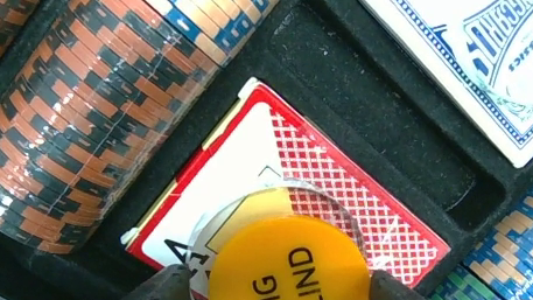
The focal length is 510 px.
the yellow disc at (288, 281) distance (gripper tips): 0.4 cm.
